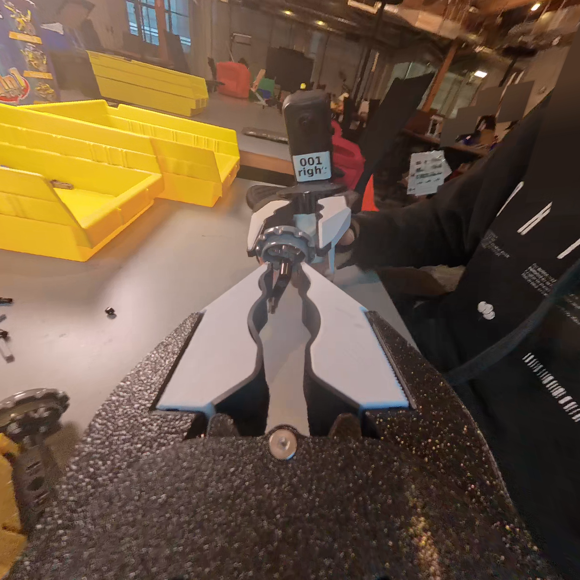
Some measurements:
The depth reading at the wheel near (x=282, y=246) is 152 mm.
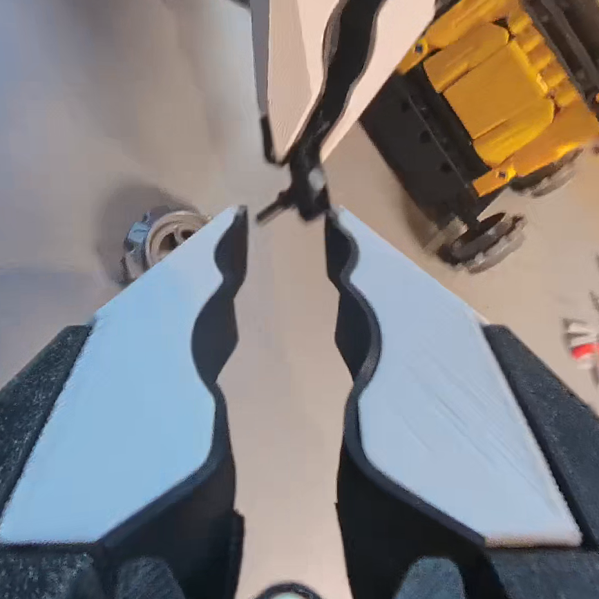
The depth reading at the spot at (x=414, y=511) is 68 mm.
